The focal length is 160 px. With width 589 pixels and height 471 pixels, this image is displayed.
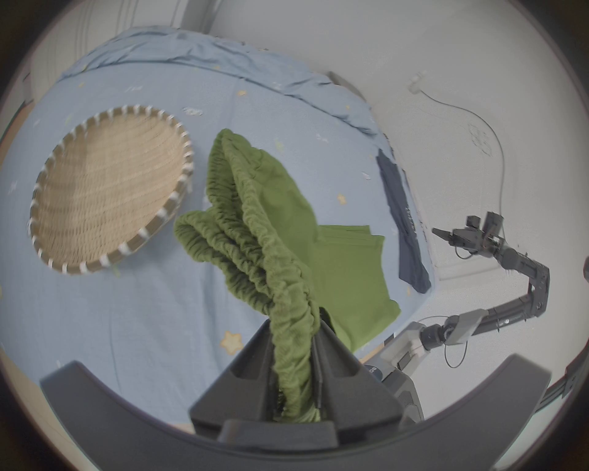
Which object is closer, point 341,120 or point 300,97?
point 300,97

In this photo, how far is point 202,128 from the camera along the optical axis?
0.919ft

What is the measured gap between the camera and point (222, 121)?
0.31 metres

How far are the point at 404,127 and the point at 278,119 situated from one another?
104.2 centimetres

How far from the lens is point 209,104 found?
1.005 feet

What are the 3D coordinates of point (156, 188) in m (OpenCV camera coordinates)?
(-0.224, -0.077, 0.202)

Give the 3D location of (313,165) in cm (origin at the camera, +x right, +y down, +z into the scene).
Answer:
(5.2, -19.8, 42.3)

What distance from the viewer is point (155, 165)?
0.677ft

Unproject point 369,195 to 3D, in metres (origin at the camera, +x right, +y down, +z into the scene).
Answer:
(0.276, -0.147, 0.540)

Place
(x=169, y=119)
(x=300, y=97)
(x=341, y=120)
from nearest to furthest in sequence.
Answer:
(x=169, y=119) < (x=300, y=97) < (x=341, y=120)

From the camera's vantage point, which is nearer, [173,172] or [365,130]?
[173,172]

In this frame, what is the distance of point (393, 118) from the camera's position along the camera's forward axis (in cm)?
92.4

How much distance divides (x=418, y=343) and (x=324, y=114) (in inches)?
37.97

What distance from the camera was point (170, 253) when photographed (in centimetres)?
20.0

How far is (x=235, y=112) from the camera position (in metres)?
0.34

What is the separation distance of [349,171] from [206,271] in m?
0.52

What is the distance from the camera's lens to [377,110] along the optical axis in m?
1.03

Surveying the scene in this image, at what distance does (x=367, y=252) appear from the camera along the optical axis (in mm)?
409

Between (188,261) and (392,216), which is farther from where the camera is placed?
(392,216)

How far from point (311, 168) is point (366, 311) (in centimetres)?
39.3

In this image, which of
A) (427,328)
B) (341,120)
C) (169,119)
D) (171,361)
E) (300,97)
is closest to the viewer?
(171,361)

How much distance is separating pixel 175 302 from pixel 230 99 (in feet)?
1.66

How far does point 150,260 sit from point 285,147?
1.277 ft
